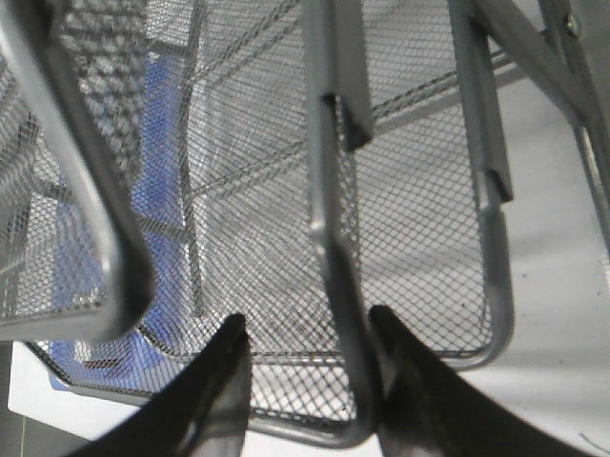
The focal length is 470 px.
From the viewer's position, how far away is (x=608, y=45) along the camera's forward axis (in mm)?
175

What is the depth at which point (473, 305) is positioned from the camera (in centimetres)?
20.1

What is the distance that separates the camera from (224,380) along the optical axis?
0.084 meters

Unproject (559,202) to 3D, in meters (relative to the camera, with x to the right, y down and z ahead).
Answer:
(0.098, -0.006, 0.181)

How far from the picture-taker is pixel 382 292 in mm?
235

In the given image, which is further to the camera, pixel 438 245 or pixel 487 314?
pixel 438 245

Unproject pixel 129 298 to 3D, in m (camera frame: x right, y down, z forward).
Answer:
(-0.026, 0.012, 0.070)

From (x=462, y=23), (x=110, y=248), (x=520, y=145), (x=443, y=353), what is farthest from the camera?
(x=520, y=145)

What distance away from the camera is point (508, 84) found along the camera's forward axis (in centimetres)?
20.1

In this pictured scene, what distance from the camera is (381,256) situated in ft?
0.761

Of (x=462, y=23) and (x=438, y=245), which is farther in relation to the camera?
(x=438, y=245)

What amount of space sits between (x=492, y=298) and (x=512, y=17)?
0.080m

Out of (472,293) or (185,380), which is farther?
(472,293)

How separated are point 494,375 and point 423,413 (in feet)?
0.461

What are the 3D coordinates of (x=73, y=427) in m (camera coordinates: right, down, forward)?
(-0.246, 0.226, 0.511)

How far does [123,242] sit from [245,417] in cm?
5.3

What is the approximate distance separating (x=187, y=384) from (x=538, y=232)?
0.508 feet

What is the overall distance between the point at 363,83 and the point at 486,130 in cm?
5.2

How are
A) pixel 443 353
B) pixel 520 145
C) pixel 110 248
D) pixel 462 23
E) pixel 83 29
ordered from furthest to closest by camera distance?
pixel 520 145, pixel 443 353, pixel 462 23, pixel 83 29, pixel 110 248

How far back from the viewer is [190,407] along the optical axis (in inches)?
2.91

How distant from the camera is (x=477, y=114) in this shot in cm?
12.8

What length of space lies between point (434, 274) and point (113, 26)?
161mm

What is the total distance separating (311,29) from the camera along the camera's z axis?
9.1 centimetres
